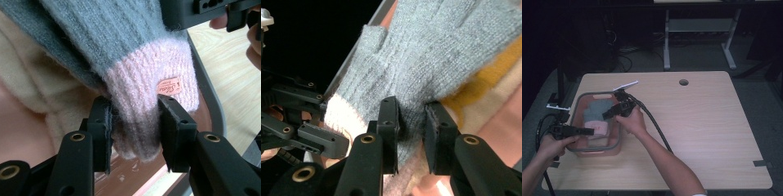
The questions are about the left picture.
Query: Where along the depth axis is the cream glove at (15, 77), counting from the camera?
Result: 150 millimetres
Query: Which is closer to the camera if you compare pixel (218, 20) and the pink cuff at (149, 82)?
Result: the pink cuff at (149, 82)
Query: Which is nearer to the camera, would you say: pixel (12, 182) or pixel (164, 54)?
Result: pixel (12, 182)
